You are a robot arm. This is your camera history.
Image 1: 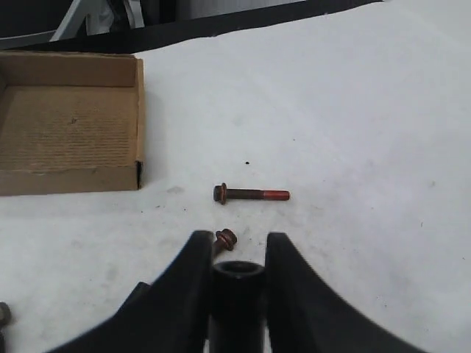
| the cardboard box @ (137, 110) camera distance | 14.1 inches |
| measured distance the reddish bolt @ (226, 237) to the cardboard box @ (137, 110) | 6.0 inches |
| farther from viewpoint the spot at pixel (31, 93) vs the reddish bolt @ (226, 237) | the spot at pixel (31, 93) |
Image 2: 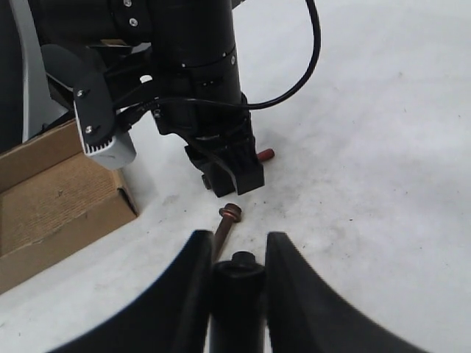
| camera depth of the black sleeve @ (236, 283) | 4.1 inches |
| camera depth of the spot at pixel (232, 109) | 10.1 inches |
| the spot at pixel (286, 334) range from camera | 3.3 inches |
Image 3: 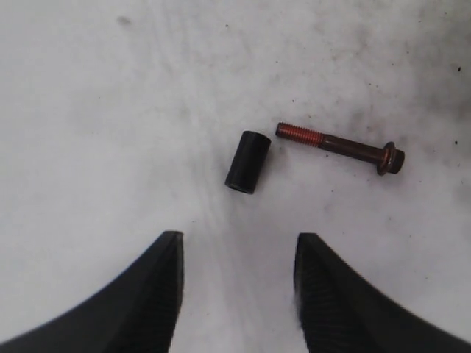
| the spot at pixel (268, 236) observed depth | 8.3 inches |
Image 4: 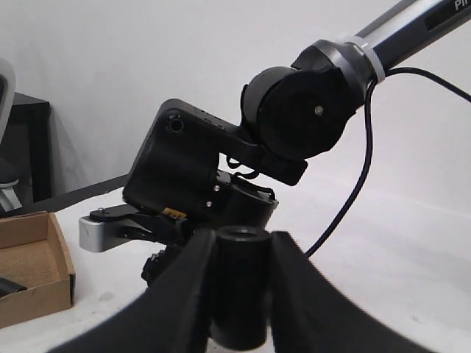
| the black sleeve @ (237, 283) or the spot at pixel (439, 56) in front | the black sleeve @ (237, 283) |
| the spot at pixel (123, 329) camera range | 2.5 inches |
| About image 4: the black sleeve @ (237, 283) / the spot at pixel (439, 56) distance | 27.5 inches |
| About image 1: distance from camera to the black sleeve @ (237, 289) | 4.6 inches |
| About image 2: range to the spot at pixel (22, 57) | 26.1 inches |
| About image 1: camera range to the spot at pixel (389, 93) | 19.8 inches |
